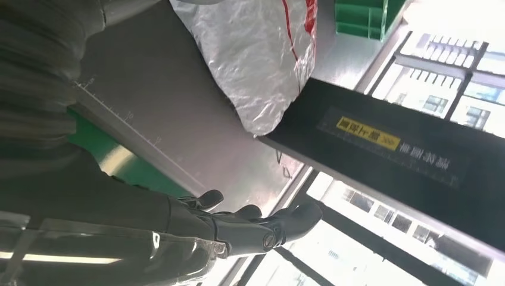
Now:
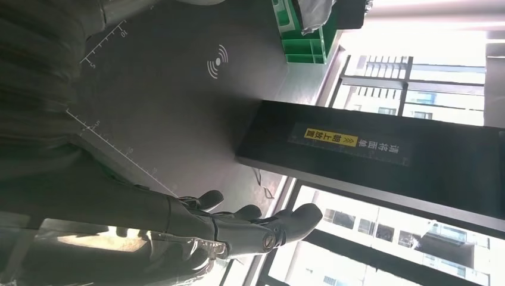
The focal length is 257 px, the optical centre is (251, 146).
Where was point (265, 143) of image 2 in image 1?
[291, 124]
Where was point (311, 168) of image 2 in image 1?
[336, 164]
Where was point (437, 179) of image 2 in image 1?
[489, 212]
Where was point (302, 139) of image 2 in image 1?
[333, 129]
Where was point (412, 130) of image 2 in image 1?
[472, 145]
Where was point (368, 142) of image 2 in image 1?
[412, 148]
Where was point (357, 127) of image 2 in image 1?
[402, 127]
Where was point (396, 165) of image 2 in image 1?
[440, 183]
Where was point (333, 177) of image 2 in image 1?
[359, 180]
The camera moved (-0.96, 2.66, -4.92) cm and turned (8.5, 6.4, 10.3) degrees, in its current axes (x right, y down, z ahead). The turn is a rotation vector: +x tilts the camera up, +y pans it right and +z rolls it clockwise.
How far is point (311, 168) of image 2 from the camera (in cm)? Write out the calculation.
Same point in image 1: (336, 164)
Lens distortion: small
Corrected for the turn = (336, 164) rotated by (-8.5, -6.4, -10.3) degrees = (312, 189)
Disparity in y = 189 − 168 = 21 px
Pixels from centre = 189 − 146 = 43 px
Depth = (focal length × move down − pixels from centre × move ahead) / disparity = (257 × 2.66 − 43 × (-4.92)) / 21 = (683.62 − (-211.56)) / 21 = 895.18 / 21 = 42.6 cm
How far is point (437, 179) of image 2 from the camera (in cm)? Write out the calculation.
Same point in image 1: (489, 212)
Lens distortion: small
Corrected for the turn = (489, 212) rotated by (-8.5, -6.4, -10.3) degrees = (458, 206)
Disparity in y = 206 − 179 = 27 px
Pixels from centre = 206 − 146 = 60 px
Depth = (focal length × move down − pixels from centre × move ahead) / disparity = (257 × 2.66 − 60 × (-4.92)) / 27 = (683.62 − (-295.2)) / 27 = 978.82 / 27 = 36.3 cm
